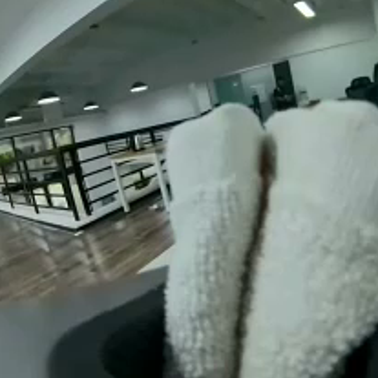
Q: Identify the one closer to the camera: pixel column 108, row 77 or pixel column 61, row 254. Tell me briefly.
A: Looks like pixel column 61, row 254.
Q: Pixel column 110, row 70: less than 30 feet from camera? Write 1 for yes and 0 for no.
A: 1
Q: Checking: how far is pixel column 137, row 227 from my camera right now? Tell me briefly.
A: Somewhere near 10.4 feet.
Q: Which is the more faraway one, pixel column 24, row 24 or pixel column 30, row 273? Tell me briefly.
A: It would be pixel column 24, row 24.
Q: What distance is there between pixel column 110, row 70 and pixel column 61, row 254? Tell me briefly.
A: Looks like 12.5 feet.
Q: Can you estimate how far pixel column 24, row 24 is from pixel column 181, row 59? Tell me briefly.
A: Around 9.7 feet, point to point.
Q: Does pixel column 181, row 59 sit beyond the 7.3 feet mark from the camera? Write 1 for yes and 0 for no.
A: 1
